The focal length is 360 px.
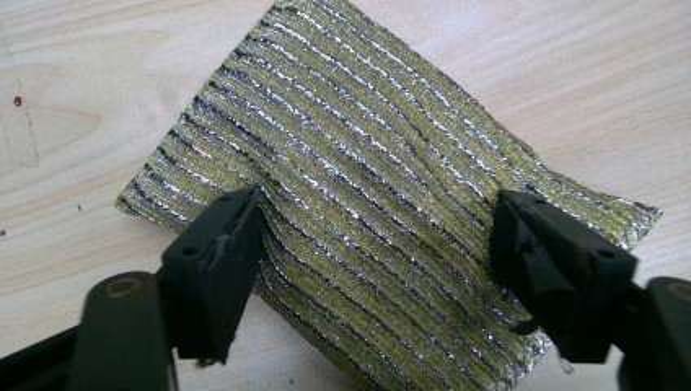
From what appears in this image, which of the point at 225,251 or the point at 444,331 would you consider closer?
the point at 225,251

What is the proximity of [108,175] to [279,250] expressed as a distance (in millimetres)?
70

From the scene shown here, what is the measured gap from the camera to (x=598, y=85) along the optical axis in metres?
0.120

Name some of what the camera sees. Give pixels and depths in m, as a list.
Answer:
- cloth (383, 202): 0.111 m

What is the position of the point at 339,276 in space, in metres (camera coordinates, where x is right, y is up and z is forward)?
(-0.002, -0.025, 0.110)

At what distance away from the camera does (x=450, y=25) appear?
0.399 ft

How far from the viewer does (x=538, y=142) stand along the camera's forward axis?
0.391 feet

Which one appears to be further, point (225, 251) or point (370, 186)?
point (370, 186)

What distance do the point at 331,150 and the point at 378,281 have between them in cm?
4.4

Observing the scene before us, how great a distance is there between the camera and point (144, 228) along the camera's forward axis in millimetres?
120

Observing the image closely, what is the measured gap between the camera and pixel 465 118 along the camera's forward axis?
11.5 cm

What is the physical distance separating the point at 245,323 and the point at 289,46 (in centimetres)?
9.3

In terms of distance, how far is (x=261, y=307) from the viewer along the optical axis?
0.385 ft

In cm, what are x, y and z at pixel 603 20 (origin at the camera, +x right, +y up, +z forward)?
(8.9, 6.0, 12.1)

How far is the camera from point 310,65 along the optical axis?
4.57 inches

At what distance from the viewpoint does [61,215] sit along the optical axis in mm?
120

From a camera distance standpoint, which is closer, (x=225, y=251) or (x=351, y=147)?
(x=225, y=251)

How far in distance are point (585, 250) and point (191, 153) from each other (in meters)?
0.110
